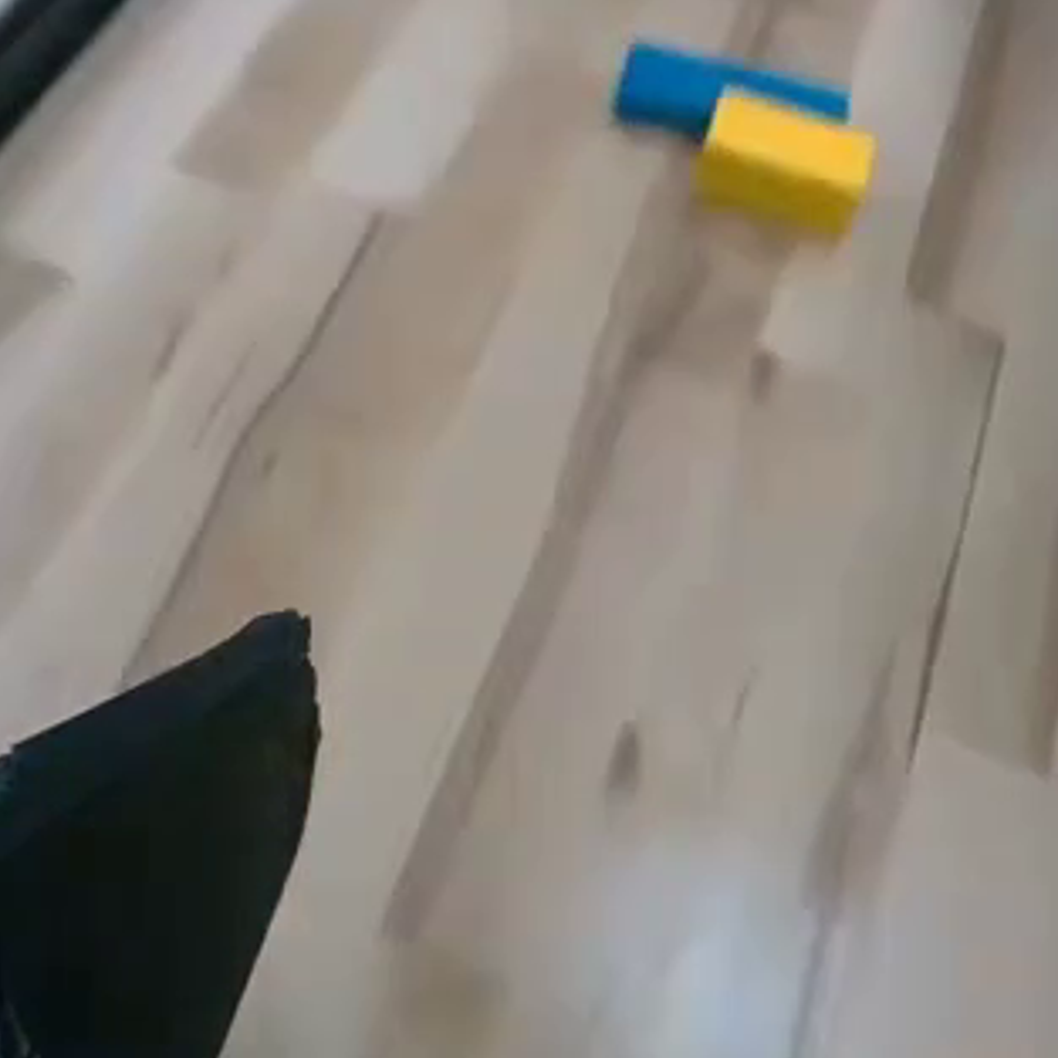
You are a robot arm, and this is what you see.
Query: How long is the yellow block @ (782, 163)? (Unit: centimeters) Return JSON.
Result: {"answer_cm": 5.9}
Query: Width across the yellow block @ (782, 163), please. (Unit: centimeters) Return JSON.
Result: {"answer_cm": 3.6}
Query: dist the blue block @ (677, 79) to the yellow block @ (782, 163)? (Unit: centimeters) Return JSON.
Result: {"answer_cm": 6.2}
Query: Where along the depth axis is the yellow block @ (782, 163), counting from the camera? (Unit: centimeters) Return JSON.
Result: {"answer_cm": 39.5}
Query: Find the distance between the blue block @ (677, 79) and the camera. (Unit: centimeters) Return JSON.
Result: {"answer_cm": 42.4}
